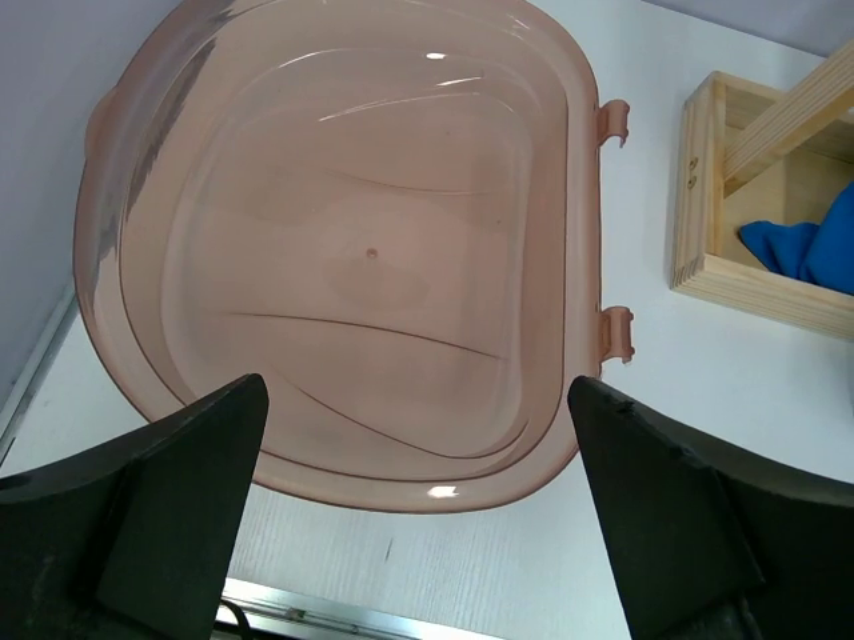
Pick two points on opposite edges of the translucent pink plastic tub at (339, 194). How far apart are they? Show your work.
Actual size ~ 33.6 cm
Opposite edges: (75, 256), (598, 256)
Size in pixels = 598 - 75 = 523 px
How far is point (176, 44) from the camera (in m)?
0.372
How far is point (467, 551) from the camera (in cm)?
39.1
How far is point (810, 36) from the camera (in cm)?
62.8
